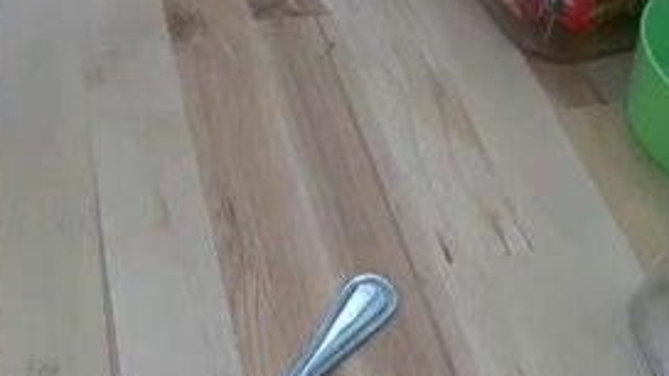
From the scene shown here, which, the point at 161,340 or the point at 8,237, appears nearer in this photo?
the point at 161,340

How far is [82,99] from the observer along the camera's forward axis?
0.371m

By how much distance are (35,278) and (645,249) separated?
25.6 centimetres

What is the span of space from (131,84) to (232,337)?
0.479ft

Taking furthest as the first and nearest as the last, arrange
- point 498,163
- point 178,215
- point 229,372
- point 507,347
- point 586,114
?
point 586,114 > point 498,163 > point 178,215 > point 507,347 > point 229,372

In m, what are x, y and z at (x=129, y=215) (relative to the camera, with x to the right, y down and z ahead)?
(-0.086, 0.012, 0.330)

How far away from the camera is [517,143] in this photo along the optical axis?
1.264ft

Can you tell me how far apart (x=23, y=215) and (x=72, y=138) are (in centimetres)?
4.6

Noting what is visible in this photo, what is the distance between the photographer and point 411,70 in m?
0.411

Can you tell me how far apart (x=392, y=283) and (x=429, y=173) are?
2.56 inches

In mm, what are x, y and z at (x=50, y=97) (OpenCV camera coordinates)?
(-131, -41, 370)

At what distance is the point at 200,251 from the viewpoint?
1.056 feet

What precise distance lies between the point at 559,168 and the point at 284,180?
12.8cm

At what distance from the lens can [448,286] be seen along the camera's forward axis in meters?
0.326

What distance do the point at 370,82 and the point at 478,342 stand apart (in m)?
0.150

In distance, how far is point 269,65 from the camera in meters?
0.402

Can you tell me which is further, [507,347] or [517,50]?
[517,50]

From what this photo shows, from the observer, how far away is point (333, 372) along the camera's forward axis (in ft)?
0.960

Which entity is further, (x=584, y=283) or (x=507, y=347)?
(x=584, y=283)

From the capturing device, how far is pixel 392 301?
316 mm

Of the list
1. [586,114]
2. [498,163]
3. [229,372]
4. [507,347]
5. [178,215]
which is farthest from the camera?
[586,114]

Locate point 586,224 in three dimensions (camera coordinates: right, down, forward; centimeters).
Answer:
(11.0, 1.7, 35.6)

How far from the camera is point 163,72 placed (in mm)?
389
